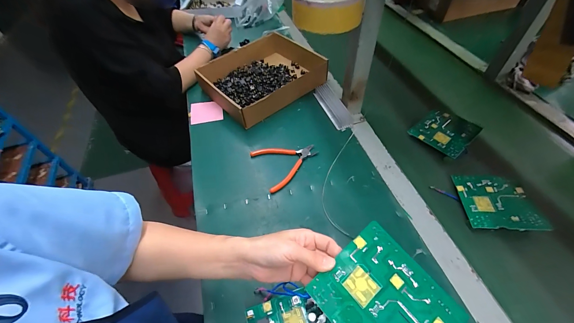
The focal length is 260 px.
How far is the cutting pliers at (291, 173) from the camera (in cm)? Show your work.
Edge pixels: (249, 155), (317, 152)
Real span across the line of sight ≈ 15.3 cm
Apparent span = √((317 − 249)² + (155 − 152)²) = 68 px
Distance = focal length × real span ÷ apparent span = 260 × 15.3 ÷ 68 = 58.5 cm
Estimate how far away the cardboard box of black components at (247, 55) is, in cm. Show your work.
Edge pixels: (223, 109), (318, 53)
Real span across the line of sight ≈ 31.7 cm
Apparent span = √((318 − 223)² + (109 − 53)²) = 110 px
Distance = focal length × real span ÷ apparent span = 260 × 31.7 ÷ 110 = 74.9 cm
